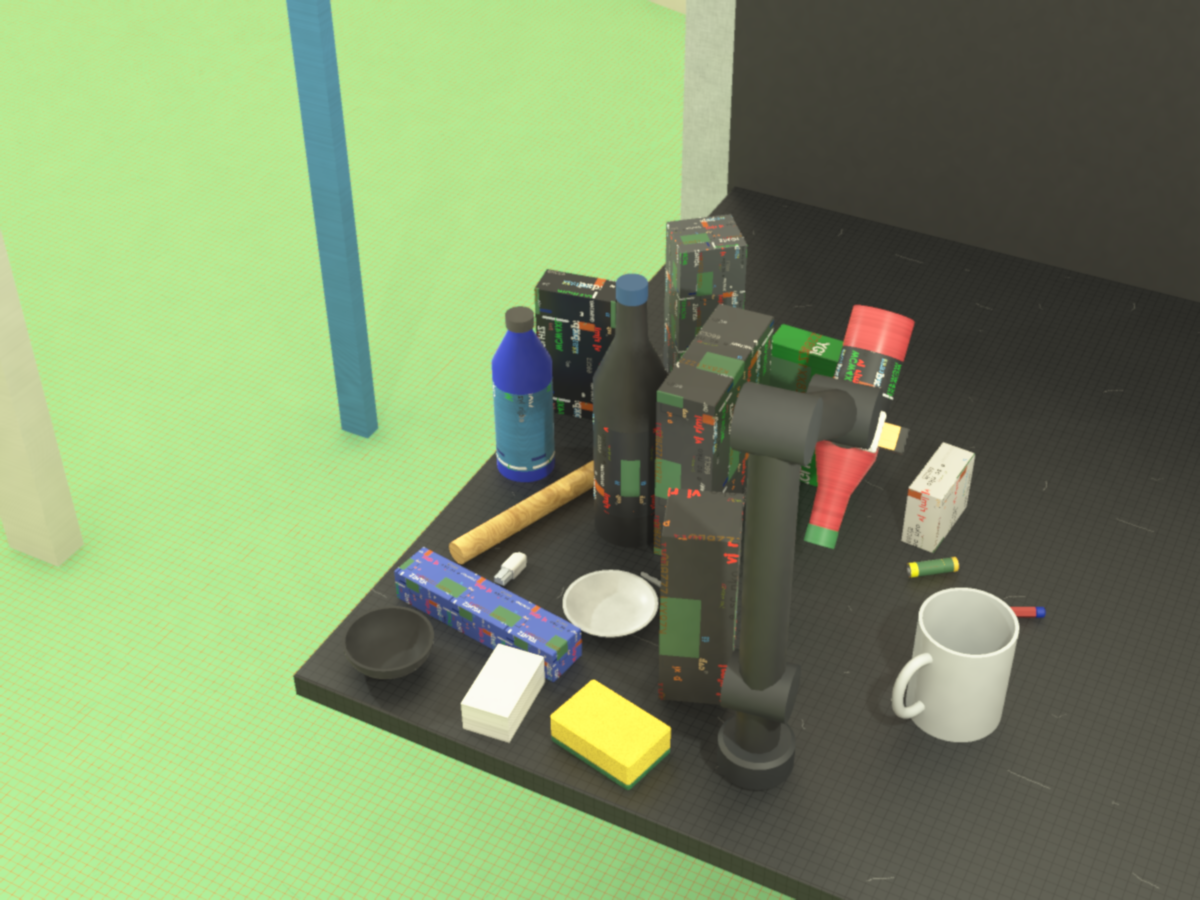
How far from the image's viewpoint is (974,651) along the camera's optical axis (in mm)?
1590

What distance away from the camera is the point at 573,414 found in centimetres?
193.0

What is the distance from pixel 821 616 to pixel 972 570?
6.79 inches

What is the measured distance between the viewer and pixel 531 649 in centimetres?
160.5

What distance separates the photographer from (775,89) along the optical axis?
2215 millimetres

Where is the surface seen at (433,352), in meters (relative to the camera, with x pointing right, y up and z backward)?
(-0.338, 0.198, -3.466)

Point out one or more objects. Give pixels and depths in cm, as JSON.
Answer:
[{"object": "sponge", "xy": [610, 734], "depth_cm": 151.7}, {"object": "bottle", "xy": [627, 423], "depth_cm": 165.8}]

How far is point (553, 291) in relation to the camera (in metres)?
1.834

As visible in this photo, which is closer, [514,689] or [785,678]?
[785,678]

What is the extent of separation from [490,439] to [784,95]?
1206 millimetres

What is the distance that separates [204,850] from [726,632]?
126.1 centimetres

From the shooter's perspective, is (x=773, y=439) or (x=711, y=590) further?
(x=711, y=590)

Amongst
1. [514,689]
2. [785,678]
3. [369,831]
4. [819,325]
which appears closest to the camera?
[785,678]

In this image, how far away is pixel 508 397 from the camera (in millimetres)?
1775

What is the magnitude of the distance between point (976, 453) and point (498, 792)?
1.037 metres

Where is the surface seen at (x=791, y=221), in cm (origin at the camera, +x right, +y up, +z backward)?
(25.4, 30.3, -225.8)

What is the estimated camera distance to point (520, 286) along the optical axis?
365.3cm

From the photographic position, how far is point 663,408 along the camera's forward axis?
163.0 cm
